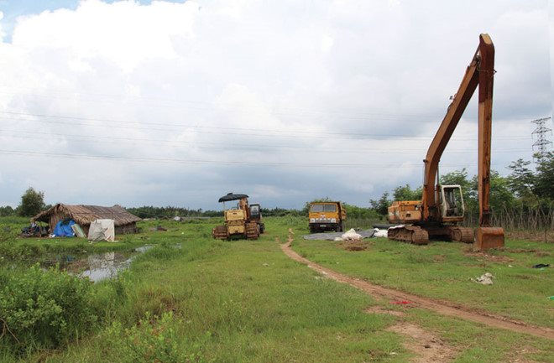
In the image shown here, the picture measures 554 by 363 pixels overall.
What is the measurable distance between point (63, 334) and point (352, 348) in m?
4.52

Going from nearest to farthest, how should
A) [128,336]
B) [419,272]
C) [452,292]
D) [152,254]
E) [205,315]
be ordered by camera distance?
[128,336] < [205,315] < [452,292] < [419,272] < [152,254]

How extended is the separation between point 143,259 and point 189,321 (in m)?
12.7

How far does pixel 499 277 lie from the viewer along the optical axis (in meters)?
10.8

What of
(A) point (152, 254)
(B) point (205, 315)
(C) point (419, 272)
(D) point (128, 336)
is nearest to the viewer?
(D) point (128, 336)

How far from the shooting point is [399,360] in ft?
16.2

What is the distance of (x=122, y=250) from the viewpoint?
26.8 m

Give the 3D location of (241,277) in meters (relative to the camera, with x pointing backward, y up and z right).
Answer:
(-11.26, -2.55, -0.95)

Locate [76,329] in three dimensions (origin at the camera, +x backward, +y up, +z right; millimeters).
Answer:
(-6789, -2372, -3214)

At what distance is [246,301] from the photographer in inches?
316

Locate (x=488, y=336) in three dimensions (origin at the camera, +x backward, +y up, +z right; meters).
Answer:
(-5.89, -2.16, 2.95)

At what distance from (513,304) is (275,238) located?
22.1m

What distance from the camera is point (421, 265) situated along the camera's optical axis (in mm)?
13336

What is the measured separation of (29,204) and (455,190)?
56.2 m

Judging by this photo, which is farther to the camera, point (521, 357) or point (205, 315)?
point (205, 315)

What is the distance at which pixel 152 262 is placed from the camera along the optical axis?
17.0 m

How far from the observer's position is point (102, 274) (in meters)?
16.3

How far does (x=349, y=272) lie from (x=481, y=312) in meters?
5.19

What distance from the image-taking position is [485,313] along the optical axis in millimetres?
7391

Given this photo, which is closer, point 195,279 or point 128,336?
point 128,336

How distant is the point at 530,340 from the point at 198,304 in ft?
17.0

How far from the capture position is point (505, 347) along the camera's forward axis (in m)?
5.45

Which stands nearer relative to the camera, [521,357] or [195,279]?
[521,357]
